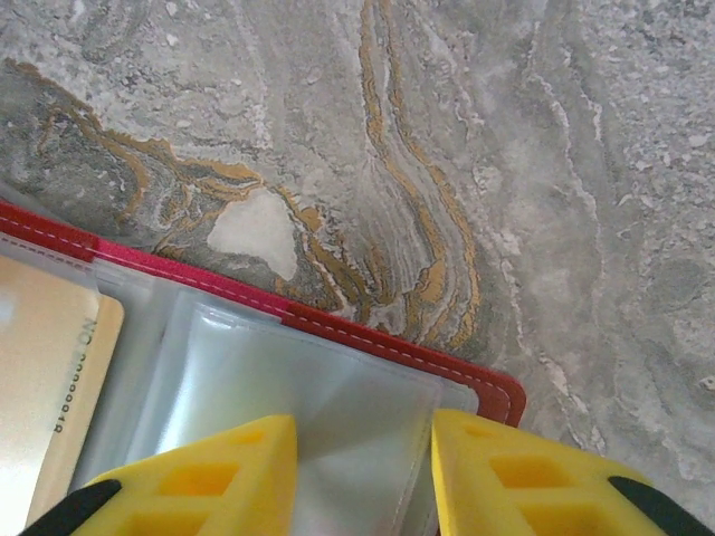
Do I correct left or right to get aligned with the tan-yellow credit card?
left
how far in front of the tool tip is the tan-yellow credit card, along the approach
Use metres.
0.007
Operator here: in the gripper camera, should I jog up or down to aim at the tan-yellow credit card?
up
